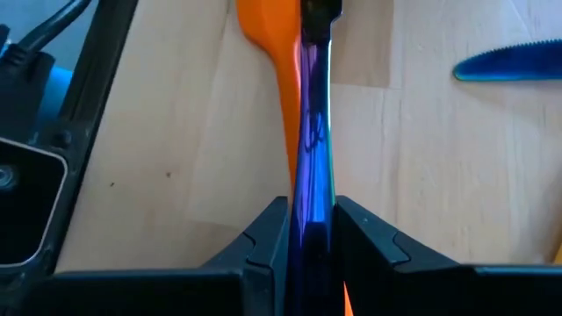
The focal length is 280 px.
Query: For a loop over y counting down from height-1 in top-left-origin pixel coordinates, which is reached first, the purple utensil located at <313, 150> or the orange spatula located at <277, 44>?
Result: the purple utensil
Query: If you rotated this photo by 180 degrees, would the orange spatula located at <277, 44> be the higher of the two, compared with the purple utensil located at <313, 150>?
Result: no
